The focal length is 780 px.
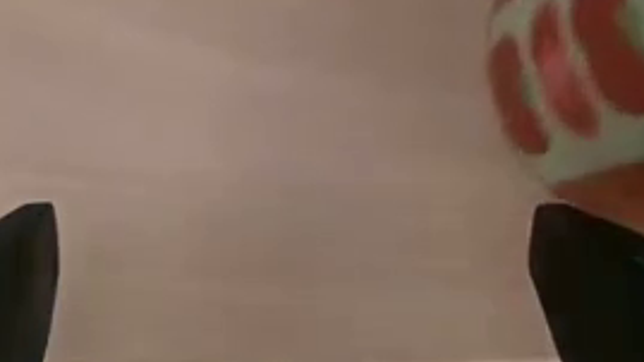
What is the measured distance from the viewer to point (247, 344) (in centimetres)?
12.9

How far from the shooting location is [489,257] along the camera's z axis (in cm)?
13.6

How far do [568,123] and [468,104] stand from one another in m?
0.026

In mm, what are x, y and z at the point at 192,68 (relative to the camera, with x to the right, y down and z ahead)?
(-23, -20, 134)

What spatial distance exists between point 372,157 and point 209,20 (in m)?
0.037

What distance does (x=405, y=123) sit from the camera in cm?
13.7

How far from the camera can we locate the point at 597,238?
97 mm

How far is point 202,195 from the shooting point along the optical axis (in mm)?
131

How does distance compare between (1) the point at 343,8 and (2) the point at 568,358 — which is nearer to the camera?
(2) the point at 568,358

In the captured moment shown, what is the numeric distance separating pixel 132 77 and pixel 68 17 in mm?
16

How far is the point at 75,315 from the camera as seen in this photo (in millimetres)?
126

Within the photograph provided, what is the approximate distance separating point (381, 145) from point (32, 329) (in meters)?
0.067

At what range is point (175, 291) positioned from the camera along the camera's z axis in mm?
129

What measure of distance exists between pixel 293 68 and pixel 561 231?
0.178 feet

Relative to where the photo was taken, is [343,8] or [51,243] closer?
[51,243]

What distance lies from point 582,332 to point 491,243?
0.036 metres

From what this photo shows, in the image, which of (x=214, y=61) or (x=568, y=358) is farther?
(x=214, y=61)

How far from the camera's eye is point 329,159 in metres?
0.135

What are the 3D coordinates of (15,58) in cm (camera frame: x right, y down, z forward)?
(-5.4, -2.1, 13.0)

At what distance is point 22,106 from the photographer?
12.9 cm

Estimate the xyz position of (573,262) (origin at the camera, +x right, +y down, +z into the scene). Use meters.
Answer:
(0.031, 0.010, 0.102)
